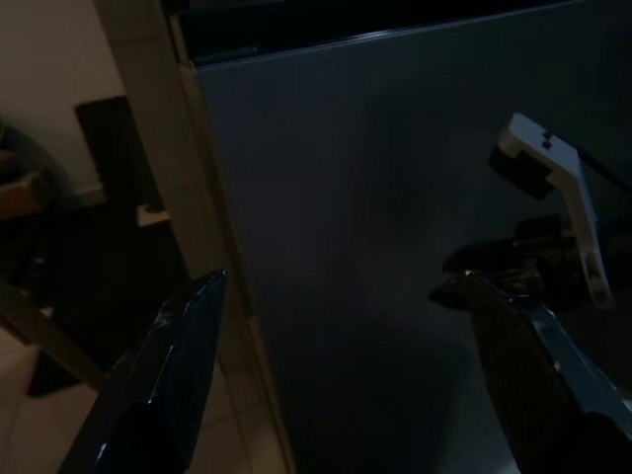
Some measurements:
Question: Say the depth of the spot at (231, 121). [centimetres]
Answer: 30.3 cm

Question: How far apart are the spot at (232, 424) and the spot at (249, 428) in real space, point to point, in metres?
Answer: 0.046 m

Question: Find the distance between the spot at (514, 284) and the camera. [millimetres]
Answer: 286 mm

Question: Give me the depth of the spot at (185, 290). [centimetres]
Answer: 9.3 cm

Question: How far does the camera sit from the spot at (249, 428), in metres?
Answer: 0.945 m

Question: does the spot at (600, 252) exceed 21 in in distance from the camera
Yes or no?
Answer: No

